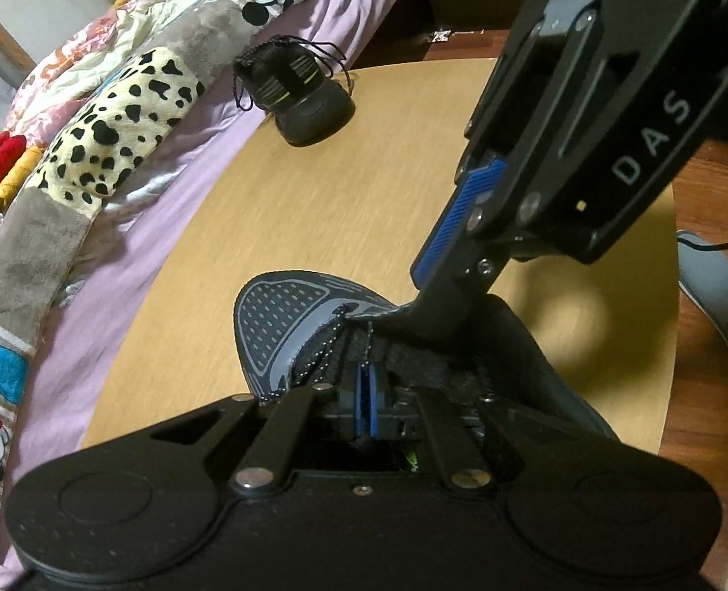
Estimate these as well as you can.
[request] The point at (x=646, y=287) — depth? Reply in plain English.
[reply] Somewhere near 18.0 centimeters.
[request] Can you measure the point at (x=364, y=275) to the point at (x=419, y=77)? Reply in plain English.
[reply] Around 27.6 centimeters.
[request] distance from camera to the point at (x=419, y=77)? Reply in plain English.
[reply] I'd estimate 37.8 centimeters.
